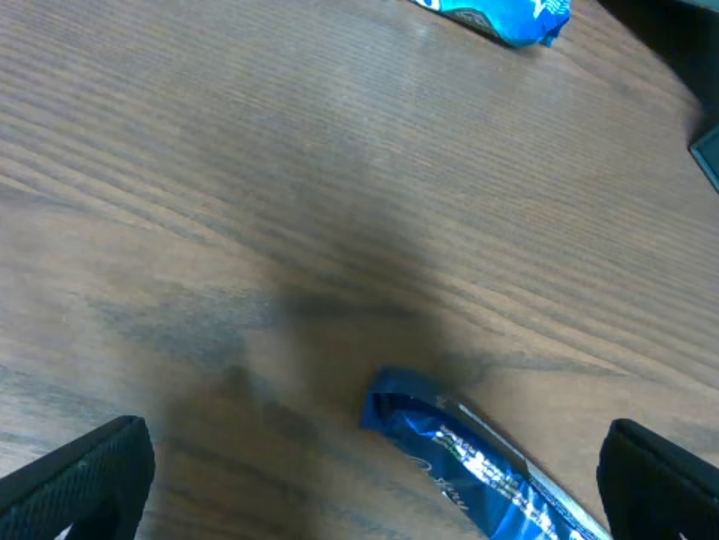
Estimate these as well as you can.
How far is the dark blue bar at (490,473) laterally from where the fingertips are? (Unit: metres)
That's 0.043 m right.
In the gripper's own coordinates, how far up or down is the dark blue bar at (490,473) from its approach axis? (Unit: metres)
Shift 0.068 m down.
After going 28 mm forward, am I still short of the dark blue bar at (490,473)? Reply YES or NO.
YES
